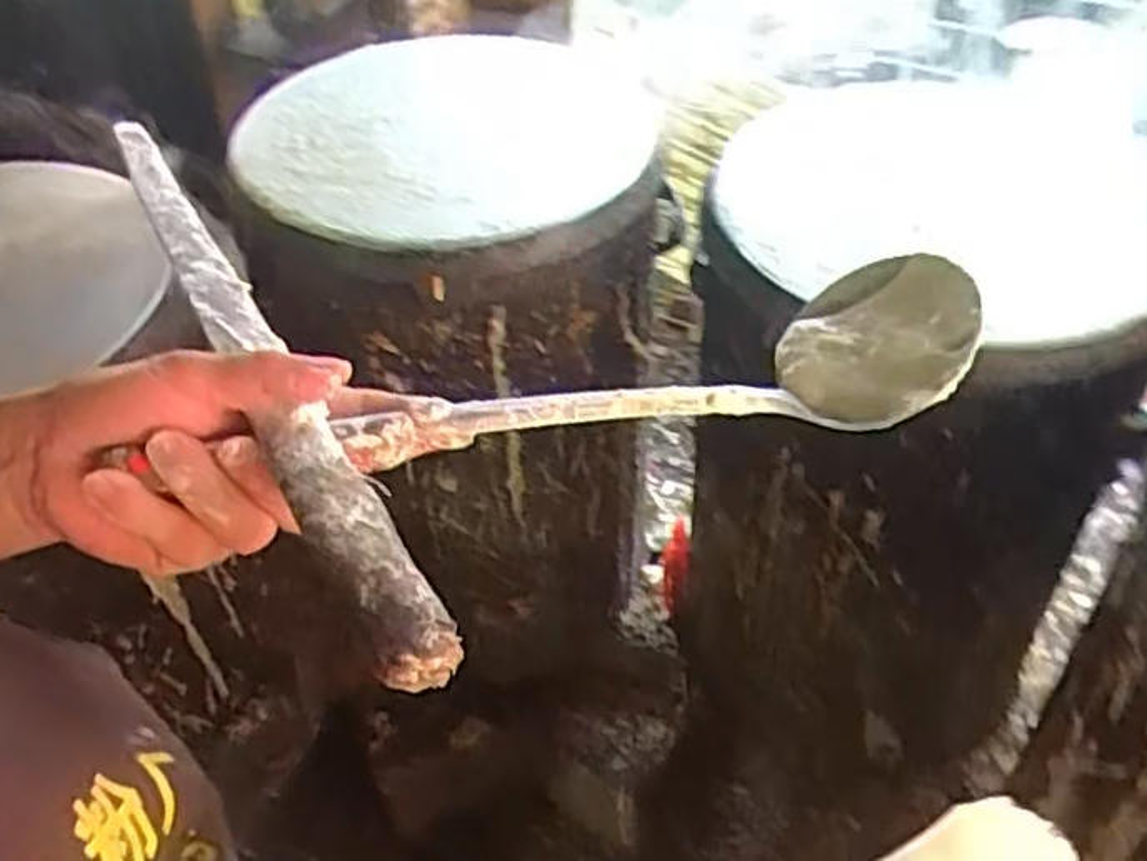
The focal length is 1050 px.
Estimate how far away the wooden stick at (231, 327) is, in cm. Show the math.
Edges: (141, 125), (435, 689)
Actual size ≈ 25.8 cm
Size in the image = sqrt((435 - 141)^2 + (689 - 125)^2) = 636 px
Depth = focal length * actual size / size in the image = 1050 * 25.8 / 636 = 42.6 cm
